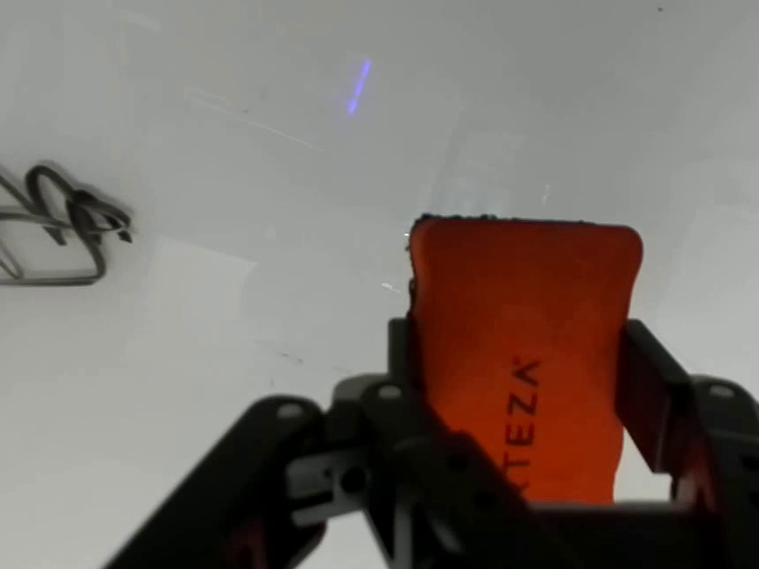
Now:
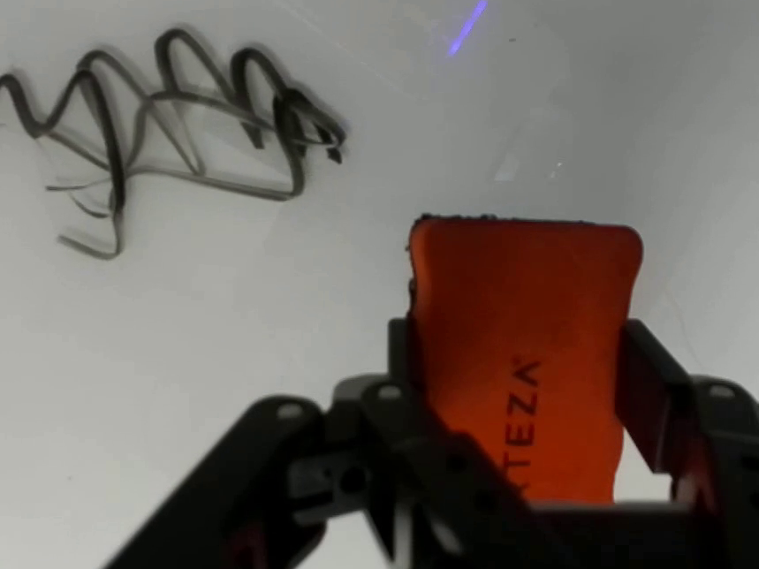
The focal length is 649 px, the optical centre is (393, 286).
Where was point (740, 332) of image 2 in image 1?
hidden
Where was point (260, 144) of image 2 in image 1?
[62, 241]
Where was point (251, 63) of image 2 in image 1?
[41, 177]
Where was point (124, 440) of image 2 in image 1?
[4, 522]
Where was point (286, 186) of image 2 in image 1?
[91, 272]
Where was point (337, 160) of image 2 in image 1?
[129, 240]
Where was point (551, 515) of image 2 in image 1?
on the gripper
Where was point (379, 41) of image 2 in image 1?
[140, 138]
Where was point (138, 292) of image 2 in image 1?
out of view
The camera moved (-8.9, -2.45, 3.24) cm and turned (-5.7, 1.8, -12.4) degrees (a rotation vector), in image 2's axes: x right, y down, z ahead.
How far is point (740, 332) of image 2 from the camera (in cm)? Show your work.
Same point in image 1: hidden, so can't triangulate
Estimated depth ≈ 24.3 cm
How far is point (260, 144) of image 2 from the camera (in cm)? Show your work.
Same point in image 1: (62, 241)
Lens distortion: small
Without the rotation = (62, 241) rotated by (5.7, -1.8, 12.4) degrees = (55, 99)
Shift in x = 55 − 260 = -205 px
Pixels from centre = 55 − 393 = -338 px
Depth = (focal length × move right − pixels from centre × move ahead) ÷ shift = (649 × (-8.9) − (-338) × 3.24) ÷ (-205) = (-5776.1 − (-1095.12)) ÷ (-205) = -4680.98 ÷ (-205) = 22.8 cm
